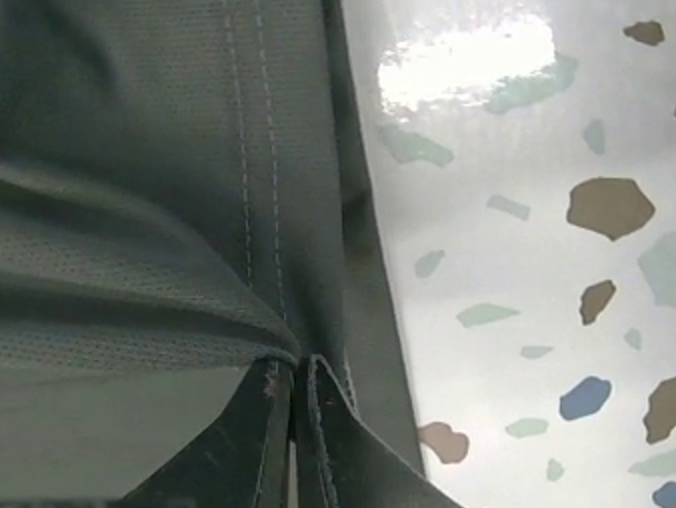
1. Check whether the distance from the camera to the stitched hem @ <247, 87> is below 300 mm.
[1] No [2] Yes
2
2. Tell which is farther away: point <633, 163> or point <23, 61>.
[1] point <23, 61> [2] point <633, 163>
2
3. What depth does the camera see point <41, 413> at?
[1] 210 mm [2] 758 mm [3] 494 mm [4] 322 mm
1
4. camera-to-point <153, 5> minus camera-to-point <189, 491>?
[1] 74 mm [2] 109 mm
1
